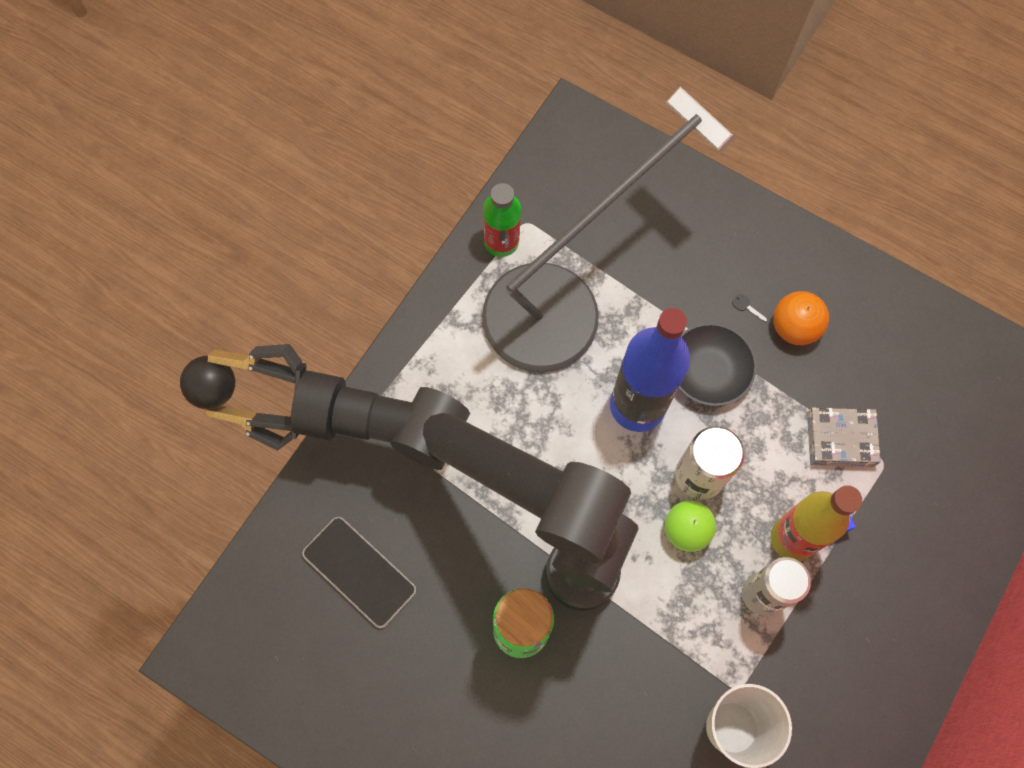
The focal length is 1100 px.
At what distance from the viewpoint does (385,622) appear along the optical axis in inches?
53.85

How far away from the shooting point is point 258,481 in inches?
89.69

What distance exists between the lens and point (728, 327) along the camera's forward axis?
1478 mm

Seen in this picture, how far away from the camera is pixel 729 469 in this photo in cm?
131.8

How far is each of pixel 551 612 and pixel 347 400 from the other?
13.70 inches

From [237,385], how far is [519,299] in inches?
45.85

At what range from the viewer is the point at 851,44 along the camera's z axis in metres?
2.644

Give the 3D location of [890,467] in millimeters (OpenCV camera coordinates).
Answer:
(499, 110, 1451)

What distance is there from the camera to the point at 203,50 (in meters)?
2.608

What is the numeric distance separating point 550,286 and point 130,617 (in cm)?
121.7

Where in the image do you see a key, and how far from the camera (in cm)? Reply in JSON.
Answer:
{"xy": [745, 304], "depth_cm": 151.8}

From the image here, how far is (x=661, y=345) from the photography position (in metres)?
1.220

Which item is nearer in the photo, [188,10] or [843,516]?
[843,516]

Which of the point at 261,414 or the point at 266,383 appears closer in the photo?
the point at 261,414

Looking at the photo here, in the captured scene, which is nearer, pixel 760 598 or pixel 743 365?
pixel 760 598

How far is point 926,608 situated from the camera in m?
1.393

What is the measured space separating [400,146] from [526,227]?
107.3cm

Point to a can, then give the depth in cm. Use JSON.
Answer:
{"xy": [776, 587], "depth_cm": 126.2}

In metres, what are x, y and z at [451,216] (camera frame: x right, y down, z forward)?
(-0.136, -0.378, 2.480)
